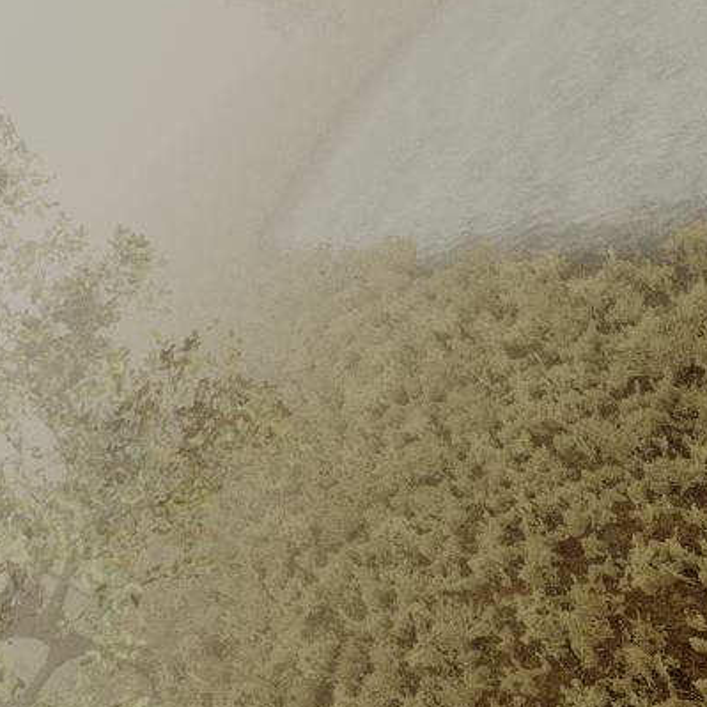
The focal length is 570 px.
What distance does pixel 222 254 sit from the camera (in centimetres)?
2027

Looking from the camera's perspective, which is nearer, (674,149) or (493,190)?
(674,149)

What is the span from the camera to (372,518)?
27.5 ft

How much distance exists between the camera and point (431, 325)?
10.9 meters

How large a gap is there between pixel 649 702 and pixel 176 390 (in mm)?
6424

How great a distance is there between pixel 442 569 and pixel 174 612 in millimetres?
5424

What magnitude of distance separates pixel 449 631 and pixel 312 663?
2.28m

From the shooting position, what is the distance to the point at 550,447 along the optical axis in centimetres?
776

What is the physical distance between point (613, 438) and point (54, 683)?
39.3 feet

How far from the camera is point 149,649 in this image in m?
9.54

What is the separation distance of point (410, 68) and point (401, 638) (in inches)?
754

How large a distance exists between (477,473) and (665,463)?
2459 millimetres

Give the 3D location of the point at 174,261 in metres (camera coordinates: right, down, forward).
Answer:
(-7.91, -3.96, 24.64)

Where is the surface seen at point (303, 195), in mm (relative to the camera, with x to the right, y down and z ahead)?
(-1806, -5353, 20064)

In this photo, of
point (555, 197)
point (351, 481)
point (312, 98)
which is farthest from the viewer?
point (312, 98)

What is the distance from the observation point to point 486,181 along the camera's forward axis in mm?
13414

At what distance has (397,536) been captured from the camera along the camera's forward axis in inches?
314

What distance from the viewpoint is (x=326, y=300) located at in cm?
1310

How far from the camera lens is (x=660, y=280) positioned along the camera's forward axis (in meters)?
8.16

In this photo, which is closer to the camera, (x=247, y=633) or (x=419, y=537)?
(x=419, y=537)

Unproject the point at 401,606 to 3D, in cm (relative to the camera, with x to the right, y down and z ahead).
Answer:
(60, 330, 717)

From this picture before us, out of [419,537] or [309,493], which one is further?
[309,493]

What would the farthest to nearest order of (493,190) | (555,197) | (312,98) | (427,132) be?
(312,98) > (427,132) > (493,190) > (555,197)
